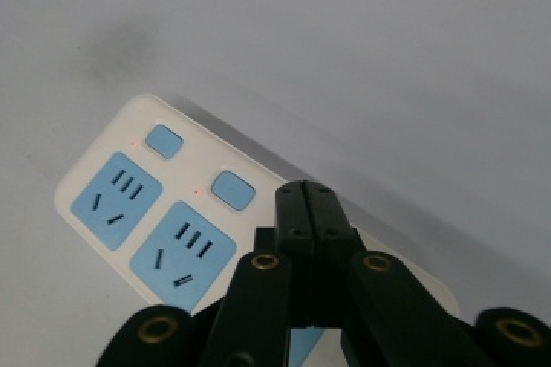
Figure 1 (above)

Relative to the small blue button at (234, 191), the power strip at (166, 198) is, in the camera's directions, 3 cm to the left, 0 cm down and 1 cm forward.
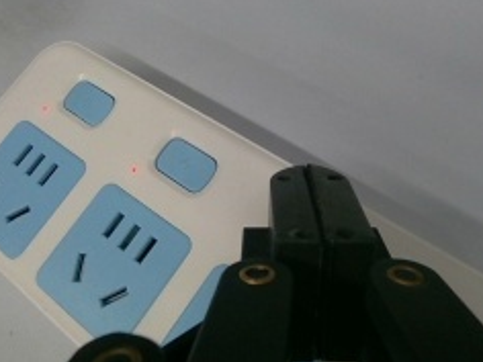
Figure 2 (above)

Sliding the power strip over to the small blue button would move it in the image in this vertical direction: up.
